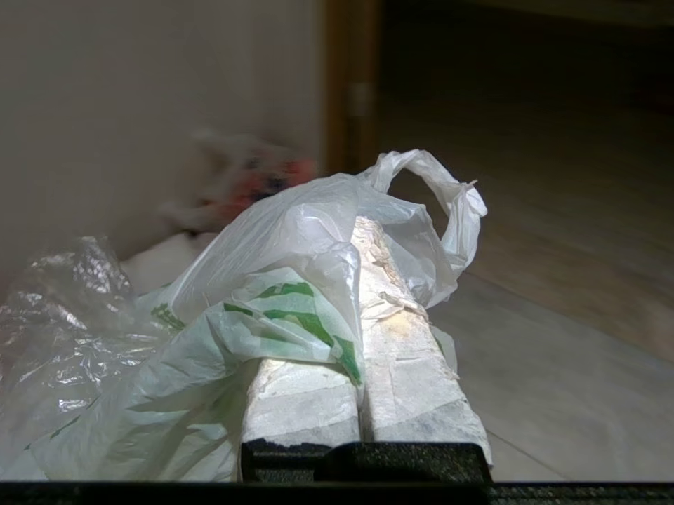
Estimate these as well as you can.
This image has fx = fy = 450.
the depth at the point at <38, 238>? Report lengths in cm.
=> 86.3cm
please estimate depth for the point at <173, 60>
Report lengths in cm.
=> 95.9cm
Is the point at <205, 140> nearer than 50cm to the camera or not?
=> No
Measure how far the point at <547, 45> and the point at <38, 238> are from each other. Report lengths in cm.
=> 238.8cm
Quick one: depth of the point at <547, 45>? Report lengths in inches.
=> 90.9in
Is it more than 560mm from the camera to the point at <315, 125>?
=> Yes
